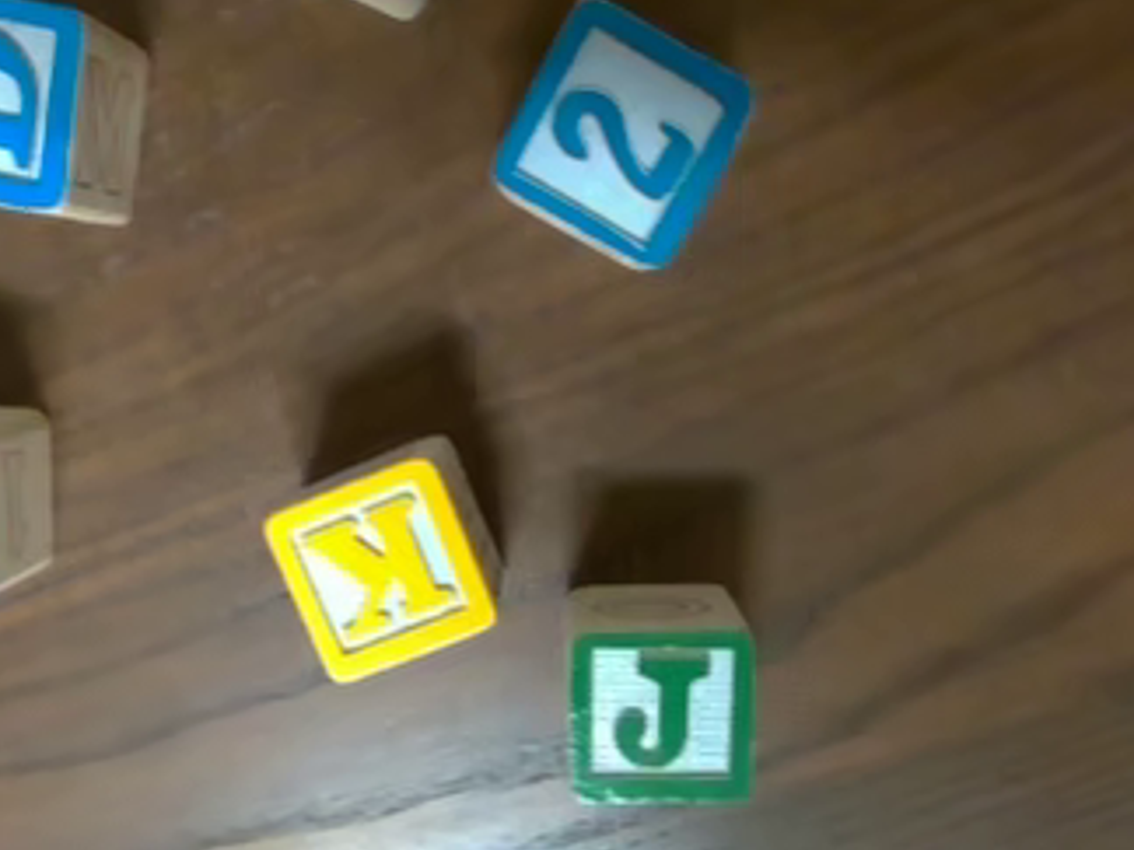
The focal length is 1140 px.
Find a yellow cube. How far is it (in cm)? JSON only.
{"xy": [386, 550], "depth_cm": 18.3}
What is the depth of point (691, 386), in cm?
20.3
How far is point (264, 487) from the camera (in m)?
0.213
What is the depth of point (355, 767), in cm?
22.6
